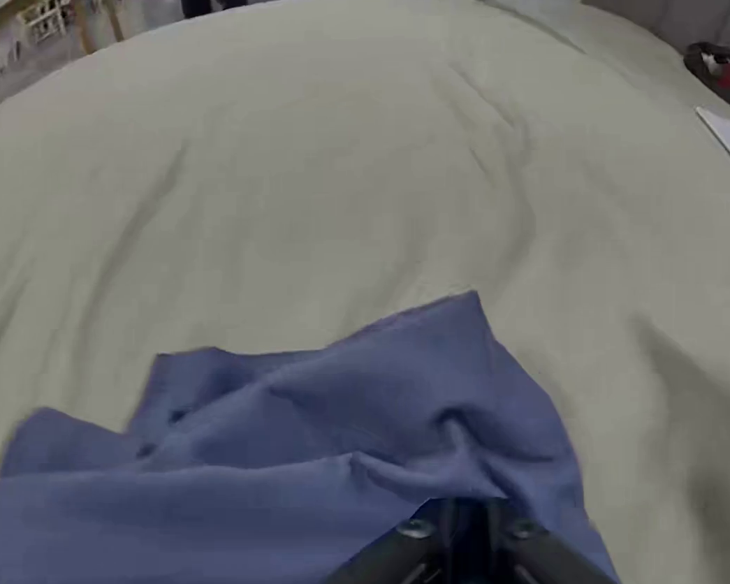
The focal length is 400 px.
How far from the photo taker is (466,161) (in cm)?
28.9

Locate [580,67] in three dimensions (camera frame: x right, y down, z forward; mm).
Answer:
(282, -334, 454)

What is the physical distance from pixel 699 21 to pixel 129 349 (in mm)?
1062

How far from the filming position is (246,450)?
0.456 feet

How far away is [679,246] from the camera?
0.758ft

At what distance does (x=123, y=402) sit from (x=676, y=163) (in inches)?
19.38

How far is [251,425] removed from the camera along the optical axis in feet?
0.47

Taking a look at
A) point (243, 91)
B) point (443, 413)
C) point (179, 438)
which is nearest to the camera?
point (443, 413)

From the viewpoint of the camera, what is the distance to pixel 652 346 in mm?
180

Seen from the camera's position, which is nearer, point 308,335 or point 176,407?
point 176,407

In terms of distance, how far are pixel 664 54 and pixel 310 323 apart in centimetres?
86.9

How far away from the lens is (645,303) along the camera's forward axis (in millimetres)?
199

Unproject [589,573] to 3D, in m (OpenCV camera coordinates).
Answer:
(0.041, 0.056, 0.055)

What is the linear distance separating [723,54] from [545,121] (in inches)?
22.23

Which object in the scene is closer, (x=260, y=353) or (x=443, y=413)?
(x=443, y=413)

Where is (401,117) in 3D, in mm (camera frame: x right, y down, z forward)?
(25, -155, 334)

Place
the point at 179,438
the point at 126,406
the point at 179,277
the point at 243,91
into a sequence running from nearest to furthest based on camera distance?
the point at 179,438 → the point at 126,406 → the point at 179,277 → the point at 243,91

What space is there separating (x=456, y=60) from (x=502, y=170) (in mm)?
251

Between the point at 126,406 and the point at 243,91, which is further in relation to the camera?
the point at 243,91

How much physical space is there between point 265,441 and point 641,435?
17.0 centimetres

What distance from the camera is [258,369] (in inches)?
6.75

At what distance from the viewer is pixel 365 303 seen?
208 mm

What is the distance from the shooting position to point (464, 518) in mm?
94
